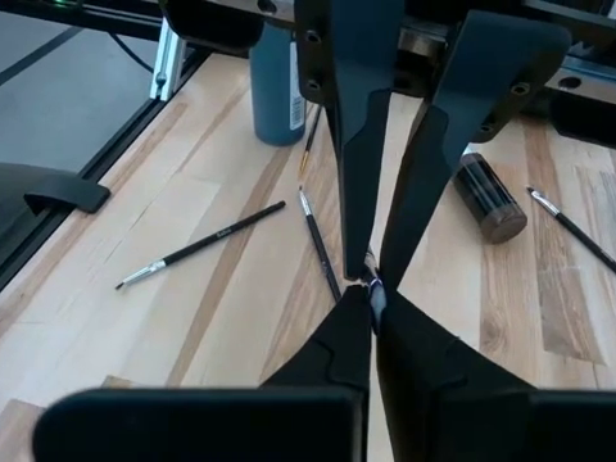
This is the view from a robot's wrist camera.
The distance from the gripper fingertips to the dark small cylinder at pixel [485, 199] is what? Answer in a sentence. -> The fingertips are 25.0 centimeters from the dark small cylinder at pixel [485, 199].
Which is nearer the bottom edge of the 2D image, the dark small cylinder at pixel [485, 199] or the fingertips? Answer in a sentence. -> The fingertips are closer to the bottom edge than the dark small cylinder at pixel [485, 199].
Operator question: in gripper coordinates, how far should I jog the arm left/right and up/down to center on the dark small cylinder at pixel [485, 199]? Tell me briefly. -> Go 11.0 centimeters right and 3.6 centimeters down.
